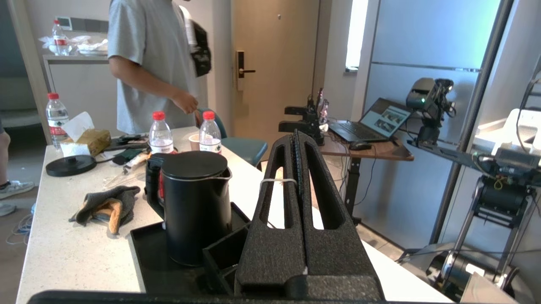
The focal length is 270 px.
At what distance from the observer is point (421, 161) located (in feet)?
4.685

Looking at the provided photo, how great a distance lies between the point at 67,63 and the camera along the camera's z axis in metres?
1.747

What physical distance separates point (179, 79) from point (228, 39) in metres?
1.223

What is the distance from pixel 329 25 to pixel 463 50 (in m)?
1.796

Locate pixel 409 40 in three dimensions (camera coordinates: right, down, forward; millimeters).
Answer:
(740, -596, 1439)

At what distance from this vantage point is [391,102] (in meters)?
1.443

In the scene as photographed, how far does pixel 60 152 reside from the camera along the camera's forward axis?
3.291 feet

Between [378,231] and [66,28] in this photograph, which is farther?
[66,28]

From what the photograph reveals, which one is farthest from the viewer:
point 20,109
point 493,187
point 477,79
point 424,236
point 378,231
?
point 20,109

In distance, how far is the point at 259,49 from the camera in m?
2.443

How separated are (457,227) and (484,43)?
0.870m

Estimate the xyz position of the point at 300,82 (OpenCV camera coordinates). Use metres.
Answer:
(0.304, -0.725, 2.839)

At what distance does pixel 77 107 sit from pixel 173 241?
71.73 inches

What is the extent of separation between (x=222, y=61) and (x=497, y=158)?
205.8cm

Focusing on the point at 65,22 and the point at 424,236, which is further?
the point at 65,22

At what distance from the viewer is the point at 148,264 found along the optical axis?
51.0cm

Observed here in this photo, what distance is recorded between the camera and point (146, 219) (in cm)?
65.0

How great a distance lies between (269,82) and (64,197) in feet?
7.005

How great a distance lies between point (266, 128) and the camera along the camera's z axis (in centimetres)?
283.4

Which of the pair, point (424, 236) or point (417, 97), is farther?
point (424, 236)

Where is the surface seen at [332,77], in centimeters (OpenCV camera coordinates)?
(73.0, -88.8, 321.7)

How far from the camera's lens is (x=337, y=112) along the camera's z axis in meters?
3.451

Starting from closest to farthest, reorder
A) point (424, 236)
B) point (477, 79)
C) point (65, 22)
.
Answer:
point (477, 79), point (424, 236), point (65, 22)
